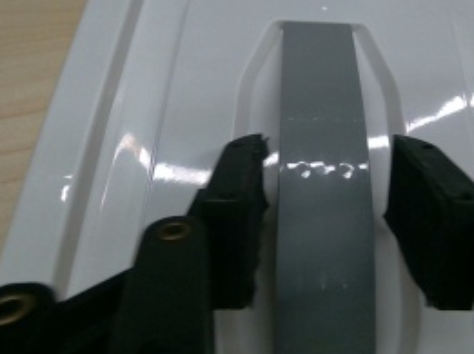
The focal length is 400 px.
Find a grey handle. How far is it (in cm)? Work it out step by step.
Position in the image: (322, 195)
Endpoints: (278, 194), (371, 194)
Size in the image = 371 − 278 = 93 px
Real size ≈ 2.2 cm
Distance from the camera = focal length × real size / size in the image = 400 × 2.2 / 93 = 9.5 cm
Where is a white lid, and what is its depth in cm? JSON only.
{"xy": [135, 95], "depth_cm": 13.9}
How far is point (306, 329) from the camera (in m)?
0.08
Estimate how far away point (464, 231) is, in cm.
7.2
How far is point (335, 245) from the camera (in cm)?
8.6
